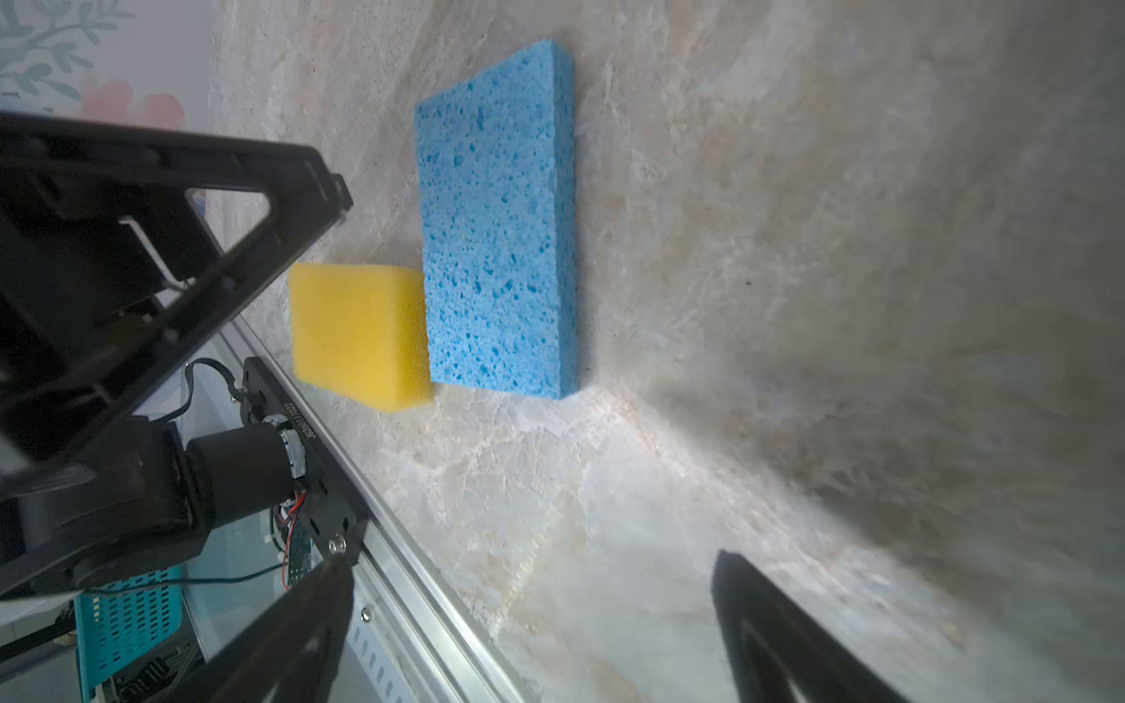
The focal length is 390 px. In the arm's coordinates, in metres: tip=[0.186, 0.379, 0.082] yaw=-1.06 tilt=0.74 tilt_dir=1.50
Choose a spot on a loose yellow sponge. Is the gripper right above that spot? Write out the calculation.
Loose yellow sponge: at (358, 336)
Spot straight below the gripper: (639, 478)
Offset right in the picture: about -0.145 m
Offset up in the picture: about 0.048 m
Picture right, in the arm's axes = (cos(yaw), sin(yaw)) = (cos(-1.06), sin(-1.06)) = (0.489, -0.872)
Picture up, in the arm's axes = (-sin(yaw), cos(yaw)) = (0.872, 0.489)
Move = offset right * picture right + offset up * picture up = -0.145 * (0.489, -0.872) + 0.048 * (0.872, 0.489) = (-0.029, 0.150) m
Goal = tip + move = (0.186, 0.379) + (-0.029, 0.150) = (0.157, 0.529) m
Length of the move = sqrt((-0.029)^2 + 0.150^2) = 0.153 m
Lined up (within 0.02 m)? 0.153 >= 0.02, so no
